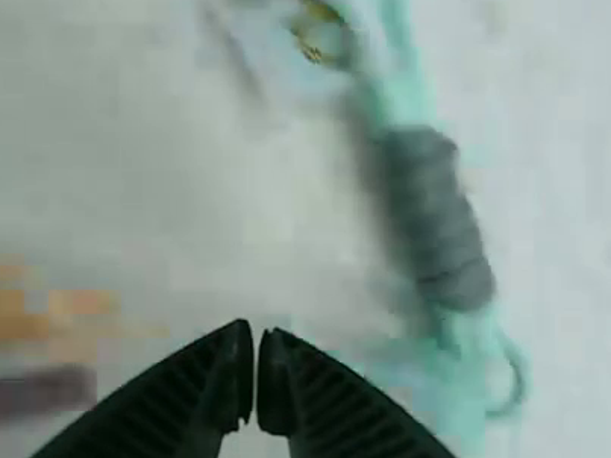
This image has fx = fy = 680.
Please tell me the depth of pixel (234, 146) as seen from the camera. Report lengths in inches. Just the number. 5.7
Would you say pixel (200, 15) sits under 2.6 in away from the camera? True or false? false
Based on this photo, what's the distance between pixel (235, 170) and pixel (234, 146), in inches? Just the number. 0.2
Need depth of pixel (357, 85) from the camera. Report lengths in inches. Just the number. 5.6
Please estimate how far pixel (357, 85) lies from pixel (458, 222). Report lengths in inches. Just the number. 1.4
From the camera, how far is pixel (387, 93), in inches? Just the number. 5.6
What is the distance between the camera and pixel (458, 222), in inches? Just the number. 5.9
